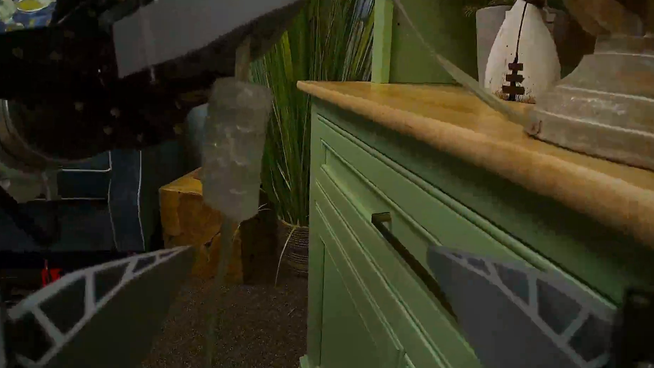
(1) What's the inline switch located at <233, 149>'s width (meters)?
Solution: The real-world width of the inline switch located at <233, 149> is close to 0.03 meters.
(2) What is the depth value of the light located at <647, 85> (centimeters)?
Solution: The distance between the lens and the light located at <647, 85> is 13 centimeters.
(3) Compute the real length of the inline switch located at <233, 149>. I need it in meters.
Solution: In the real world, the longest dimension of the inline switch located at <233, 149> is about 0.06 meters.
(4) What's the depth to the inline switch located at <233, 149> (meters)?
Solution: From where the picture was taken, the inline switch located at <233, 149> is about 0.14 meters away.
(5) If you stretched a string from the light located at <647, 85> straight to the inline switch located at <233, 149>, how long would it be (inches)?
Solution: The inline switch located at <233, 149> lies at a distance from the light located at <647, 85> of about 7 inches.
